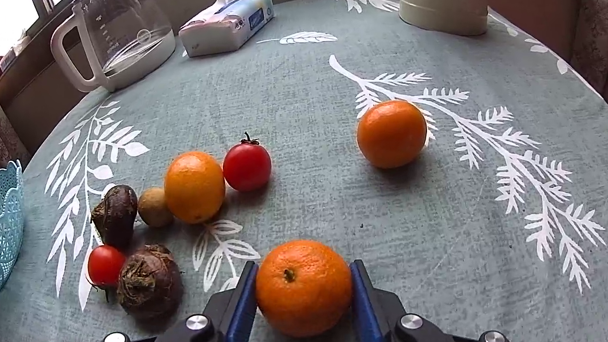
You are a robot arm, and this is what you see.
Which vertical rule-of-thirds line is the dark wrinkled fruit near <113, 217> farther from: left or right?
right
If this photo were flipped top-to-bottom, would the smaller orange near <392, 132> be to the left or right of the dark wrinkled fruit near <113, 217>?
right
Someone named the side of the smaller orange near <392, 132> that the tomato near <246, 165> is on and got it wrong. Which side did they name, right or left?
right
